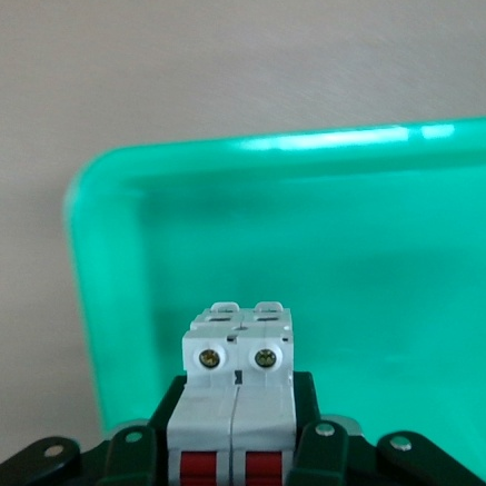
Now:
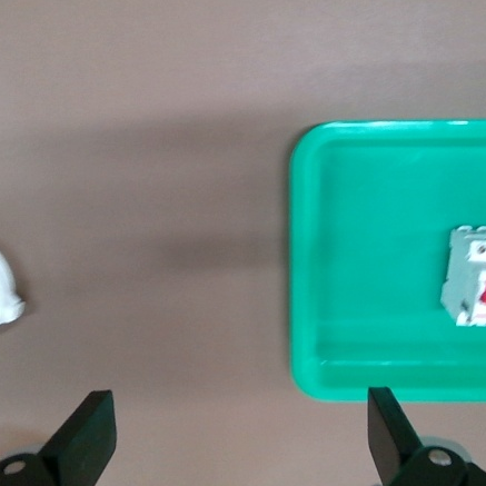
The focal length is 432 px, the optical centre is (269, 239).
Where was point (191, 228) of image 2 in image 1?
out of view
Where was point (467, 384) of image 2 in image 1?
out of view
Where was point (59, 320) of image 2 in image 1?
out of view
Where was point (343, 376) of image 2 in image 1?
out of view
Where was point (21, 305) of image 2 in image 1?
out of view
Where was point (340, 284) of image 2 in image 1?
hidden
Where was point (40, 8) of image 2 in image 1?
out of view
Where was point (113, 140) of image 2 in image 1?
out of view
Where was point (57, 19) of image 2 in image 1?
out of view
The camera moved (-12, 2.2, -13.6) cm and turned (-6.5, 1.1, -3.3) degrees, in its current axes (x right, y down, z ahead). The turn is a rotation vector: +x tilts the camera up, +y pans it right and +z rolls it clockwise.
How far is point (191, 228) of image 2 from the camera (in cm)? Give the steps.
In image 1: out of view, so can't triangulate
Estimated depth ≈ 39.3 cm
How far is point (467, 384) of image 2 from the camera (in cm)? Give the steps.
In image 1: out of view, so can't triangulate
Estimated depth ≈ 41.2 cm
